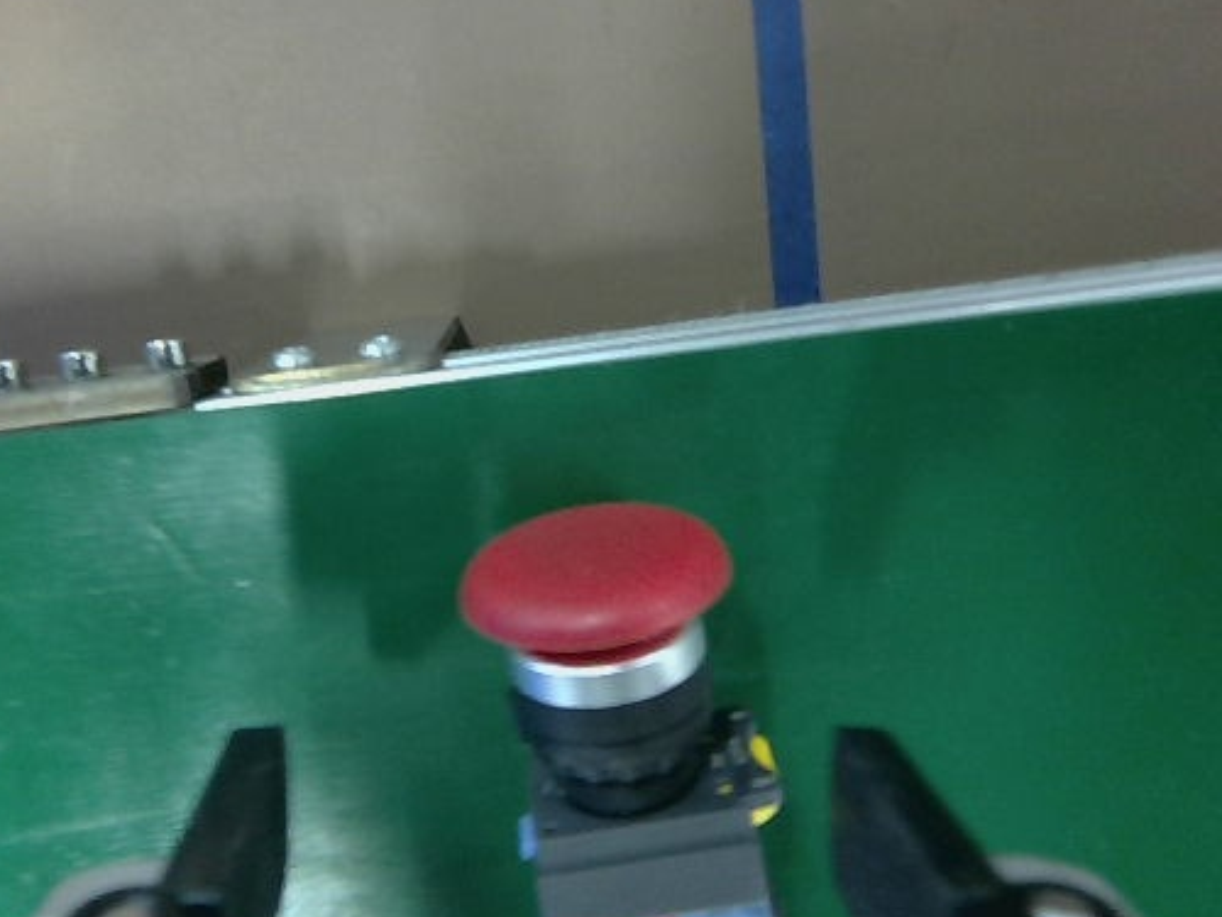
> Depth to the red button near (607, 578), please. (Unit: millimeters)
It's 168 millimeters away.
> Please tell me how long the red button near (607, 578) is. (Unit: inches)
Probably 1.7 inches.
